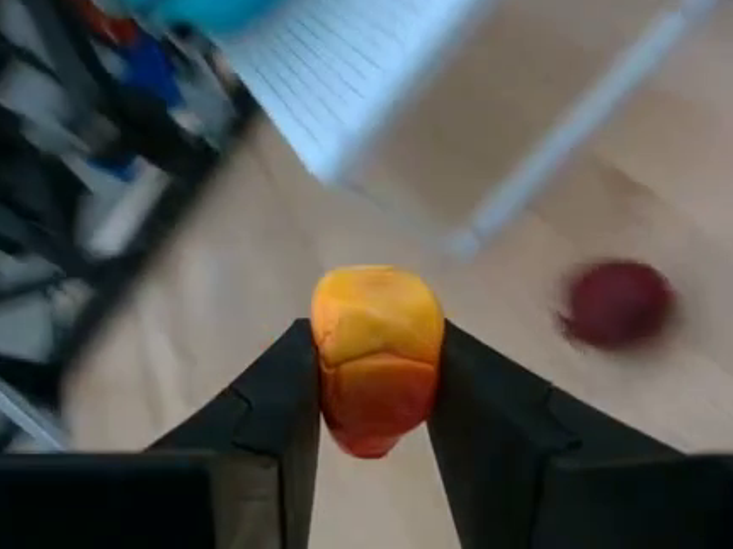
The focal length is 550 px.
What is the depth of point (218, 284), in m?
0.557
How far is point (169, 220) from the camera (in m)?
0.647
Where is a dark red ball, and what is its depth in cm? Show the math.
Pixel: (619, 301)
Edges: (616, 260), (616, 347)
Apparent size = 347 - 260 = 87 px
Real size ~ 4.0 cm
Depth = focal length * real size / apparent size = 550 * 4.0 / 87 = 25.3 cm
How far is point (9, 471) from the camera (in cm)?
3.5
